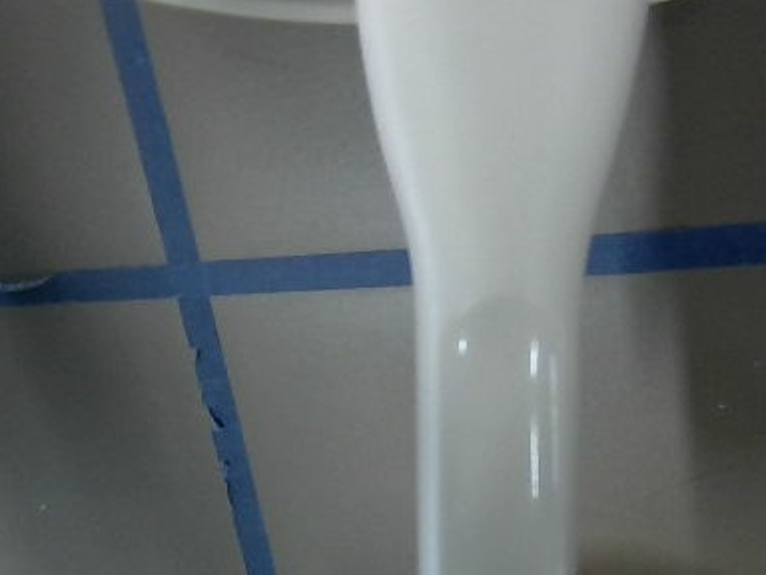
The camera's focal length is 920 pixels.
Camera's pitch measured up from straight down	27°
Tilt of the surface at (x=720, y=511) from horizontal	0°
